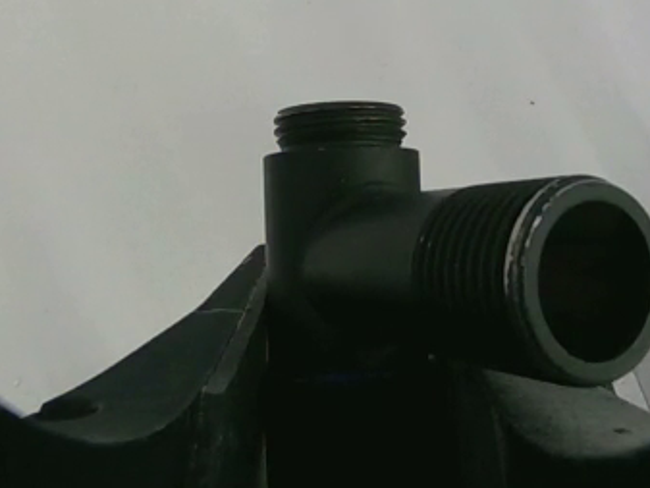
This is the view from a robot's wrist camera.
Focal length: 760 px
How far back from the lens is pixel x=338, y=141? Along the camera's viewing axis, pixel x=338, y=141 is 0.107 m out.
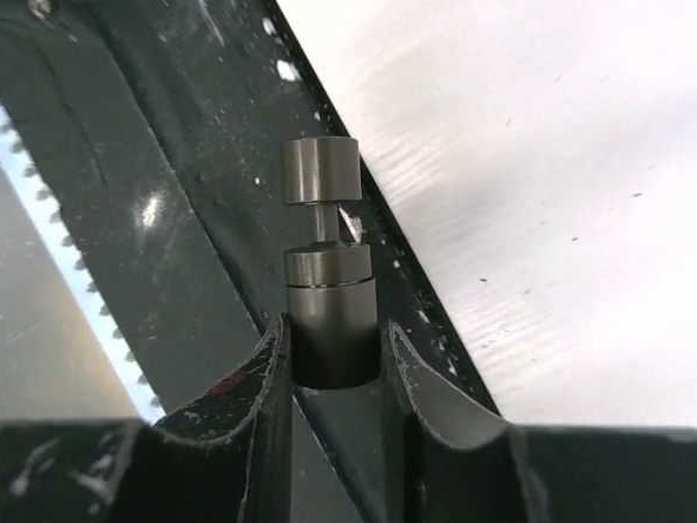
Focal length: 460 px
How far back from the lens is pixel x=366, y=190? Along the camera's viewing axis, pixel x=366, y=190 is 0.177 m out.
